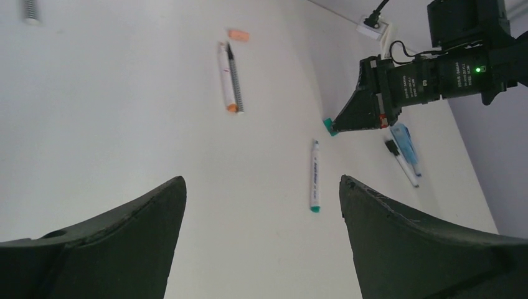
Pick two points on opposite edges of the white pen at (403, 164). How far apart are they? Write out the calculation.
Physical size: about 11.1 cm
Opposite edges: (387, 139), (418, 186)
Size in pixels = sqrt((418 - 387)^2 + (186 - 139)^2) = 56 px
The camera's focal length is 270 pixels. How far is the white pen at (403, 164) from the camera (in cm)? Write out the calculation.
Depth = focal length * physical size / size in pixels = 270 * 11.1 / 56 = 53.5 cm
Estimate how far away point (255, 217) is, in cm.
32.2
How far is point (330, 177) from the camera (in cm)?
40.9
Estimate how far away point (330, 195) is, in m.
0.395
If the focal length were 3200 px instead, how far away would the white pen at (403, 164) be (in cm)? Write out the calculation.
Depth = focal length * physical size / size in pixels = 3200 * 11.1 / 56 = 634.3 cm
